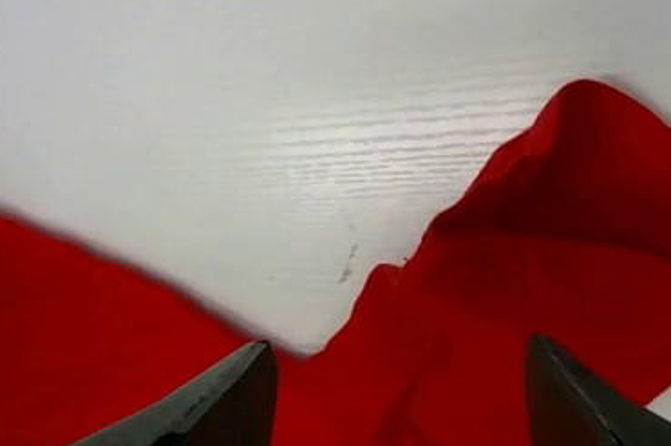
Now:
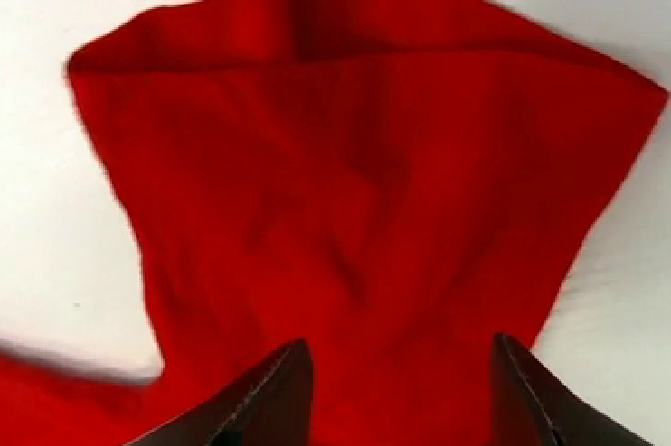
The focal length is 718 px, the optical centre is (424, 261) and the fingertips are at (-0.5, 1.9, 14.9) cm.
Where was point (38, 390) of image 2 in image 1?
[211, 338]
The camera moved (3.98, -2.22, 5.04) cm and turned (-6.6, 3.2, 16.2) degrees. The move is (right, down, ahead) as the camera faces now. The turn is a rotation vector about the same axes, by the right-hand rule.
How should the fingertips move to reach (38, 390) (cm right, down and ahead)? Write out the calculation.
Same point in image 1: (211, 338)
Lens distortion: small
With the camera's turn undone = (211, 338) rotated by (6.6, -3.2, -16.2) degrees = (188, 319)
Shift in x = 188 − 38 = 150 px
Pixels from centre = 188 − 424 = -236 px
Depth = (focal length × move right − pixels from centre × move ahead) ÷ shift = (718 × 3.98 − (-236) × 5.04) ÷ 150 = (2857.64 − (-1189.44)) ÷ 150 = 4047.08 ÷ 150 = 27.0 cm
Right of the camera ≈ -14.7 cm
Down from the camera ≈ 4.9 cm
From the fingertips = (right, down, depth) − fingertips = (-14.7, 4.9, 27.0) − (-0.5, 1.9, 14.9) = (-14.2, 3.0, 12.1) cm
Would the fingertips close on that exact spot? no
